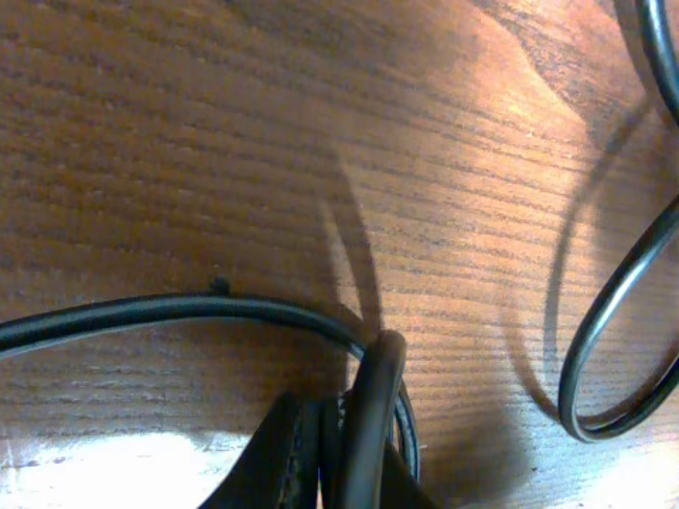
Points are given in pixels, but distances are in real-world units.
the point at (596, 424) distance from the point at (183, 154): 17 cm
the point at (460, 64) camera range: 8 cm
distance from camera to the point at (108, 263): 7 cm
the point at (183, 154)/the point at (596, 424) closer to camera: The point at (183, 154)
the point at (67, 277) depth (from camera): 7 cm
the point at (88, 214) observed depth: 6 cm
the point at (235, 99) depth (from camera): 7 cm
